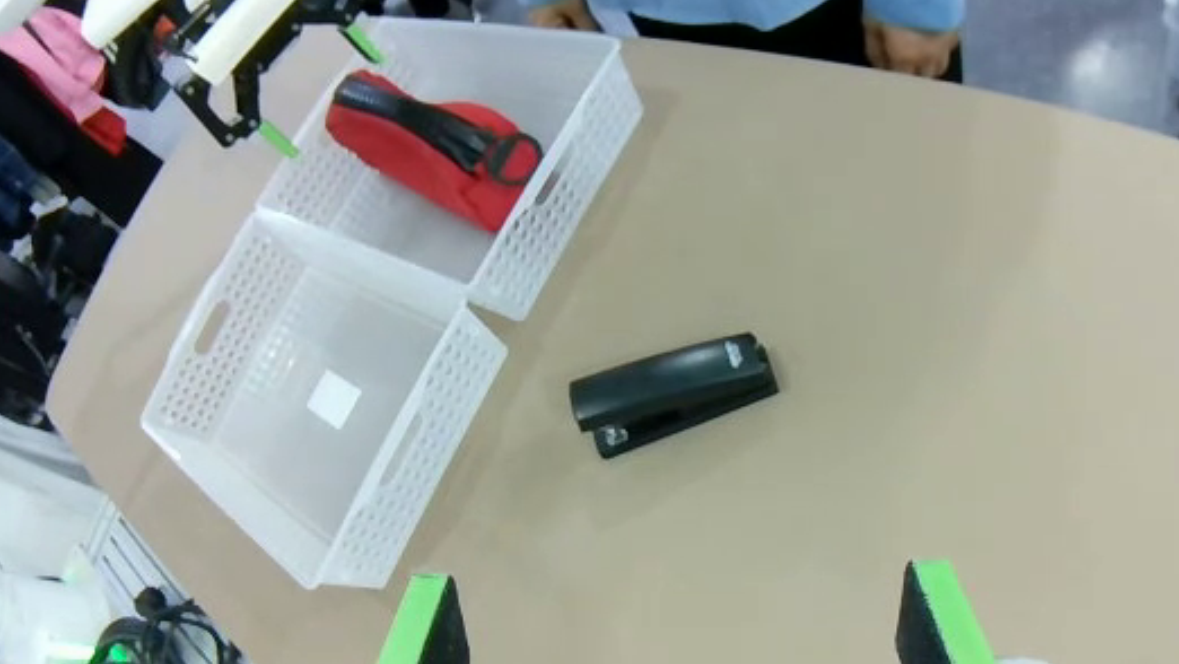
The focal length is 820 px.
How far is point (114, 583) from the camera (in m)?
0.851
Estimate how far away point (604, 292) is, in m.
0.563
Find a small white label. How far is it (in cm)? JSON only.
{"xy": [335, 396], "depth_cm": 61.9}
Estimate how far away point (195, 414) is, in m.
0.638
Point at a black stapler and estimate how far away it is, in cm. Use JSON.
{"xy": [635, 405], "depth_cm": 46.4}
